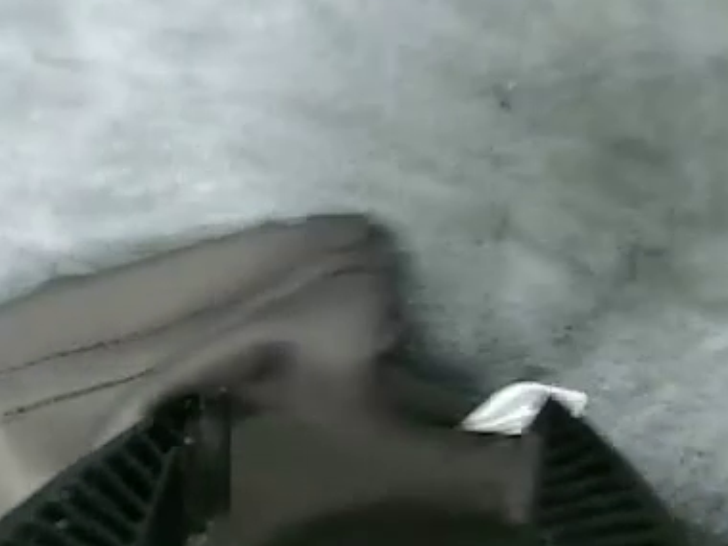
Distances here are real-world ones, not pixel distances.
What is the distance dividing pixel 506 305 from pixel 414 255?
1.8 centimetres

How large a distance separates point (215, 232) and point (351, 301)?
0.075 feet

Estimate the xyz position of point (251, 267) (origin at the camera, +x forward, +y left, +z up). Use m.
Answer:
(0.125, 0.016, 0.001)

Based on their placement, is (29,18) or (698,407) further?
(698,407)

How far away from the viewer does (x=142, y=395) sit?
124 millimetres

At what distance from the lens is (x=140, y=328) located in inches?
4.95

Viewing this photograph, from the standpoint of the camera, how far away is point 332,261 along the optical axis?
0.410ft

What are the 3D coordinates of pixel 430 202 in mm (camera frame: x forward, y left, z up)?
(129, -10, 10)

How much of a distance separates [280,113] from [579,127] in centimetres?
4.1

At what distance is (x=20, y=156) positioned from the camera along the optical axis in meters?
0.120

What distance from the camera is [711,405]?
155 mm

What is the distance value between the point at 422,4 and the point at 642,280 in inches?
2.22

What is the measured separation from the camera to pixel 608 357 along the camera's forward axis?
0.486 feet

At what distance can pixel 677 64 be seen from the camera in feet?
0.391

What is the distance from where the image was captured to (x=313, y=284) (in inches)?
4.87

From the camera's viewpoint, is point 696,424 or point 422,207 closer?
point 422,207

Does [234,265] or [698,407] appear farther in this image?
[698,407]
